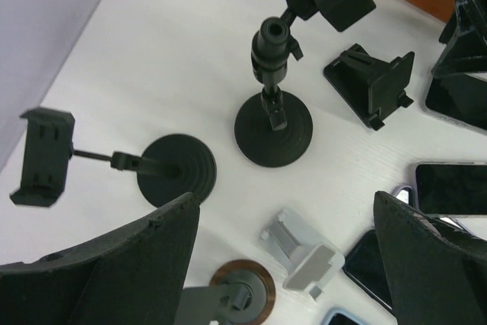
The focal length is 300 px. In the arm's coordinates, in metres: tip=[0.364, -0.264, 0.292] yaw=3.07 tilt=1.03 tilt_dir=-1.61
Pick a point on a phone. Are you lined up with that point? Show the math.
Phone: pixel (468, 101)
Spot straight below the gripper: (296, 201)
Offset right in the image: about 0.250 m
Offset up in the image: about 0.142 m
Image right, in the arm's axes = (cos(yaw), sin(yaw)) = (cos(3.07), sin(3.07)) = (-0.997, 0.072)
Image up, in the arm's axes = (-sin(yaw), cos(yaw)) = (-0.072, -0.997)
Move = offset right * image right + offset up * image up = 0.250 * (-0.997, 0.072) + 0.142 * (-0.072, -0.997) = (-0.259, -0.124) m
Goal = tip + move = (0.364, -0.264) + (-0.259, -0.124) = (0.105, -0.388) m
Length of the move = sqrt((-0.259)^2 + (-0.124)^2) = 0.287 m
Lined up (within 0.02 m)? 0.287 >= 0.02, so no
